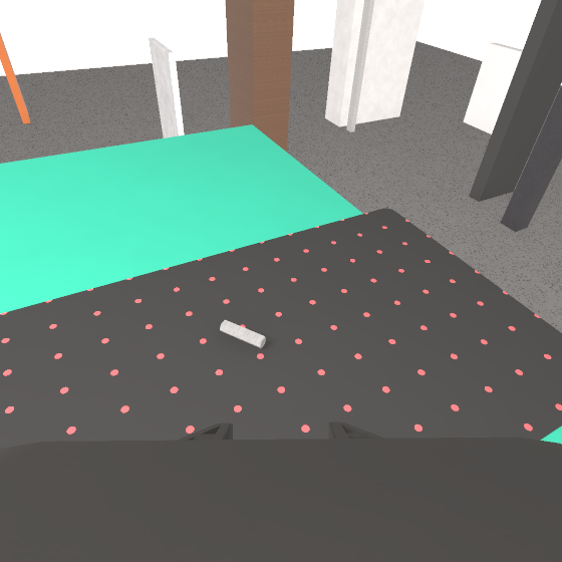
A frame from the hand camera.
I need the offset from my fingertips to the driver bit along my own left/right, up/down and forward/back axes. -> Move the gripper 2.4 cm left, 1.7 cm up and 13.5 cm forward.
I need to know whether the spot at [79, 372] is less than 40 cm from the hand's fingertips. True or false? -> True.
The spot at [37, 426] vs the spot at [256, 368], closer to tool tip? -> The spot at [256, 368] sits closer.
